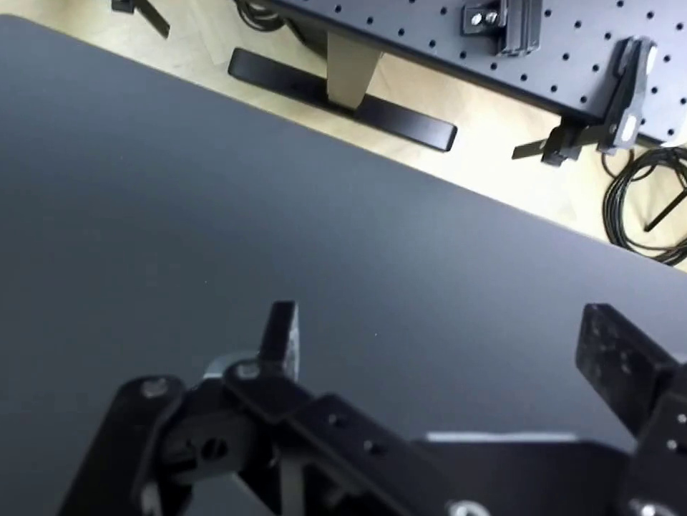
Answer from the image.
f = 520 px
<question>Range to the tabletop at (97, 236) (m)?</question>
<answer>Around 0.646 m</answer>
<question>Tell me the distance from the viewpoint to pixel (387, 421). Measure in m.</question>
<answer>Around 0.688 m</answer>
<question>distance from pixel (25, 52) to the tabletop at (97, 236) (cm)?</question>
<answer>Around 22.8 cm</answer>
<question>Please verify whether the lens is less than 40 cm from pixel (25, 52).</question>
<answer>No</answer>
